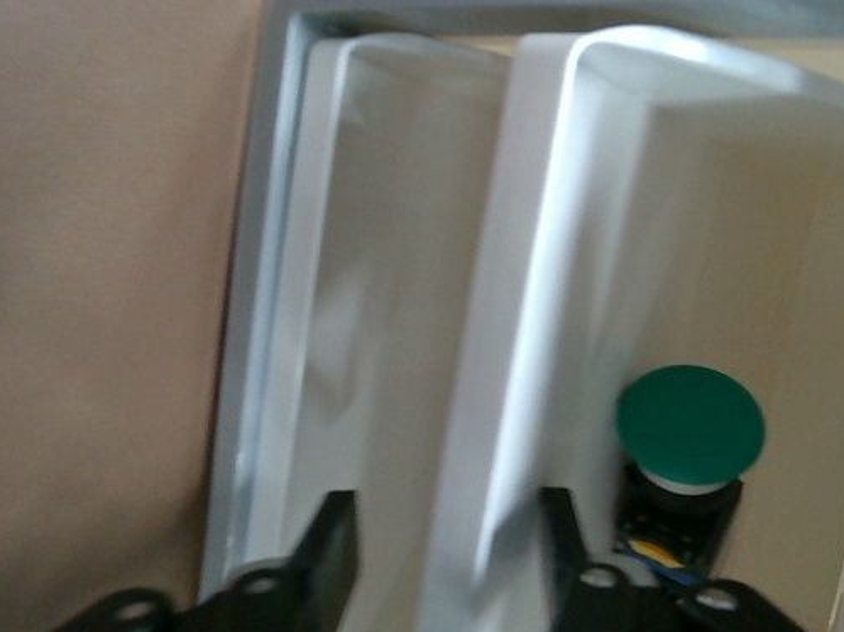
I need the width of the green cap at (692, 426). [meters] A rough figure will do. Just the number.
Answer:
0.04
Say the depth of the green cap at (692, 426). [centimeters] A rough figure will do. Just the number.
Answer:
17
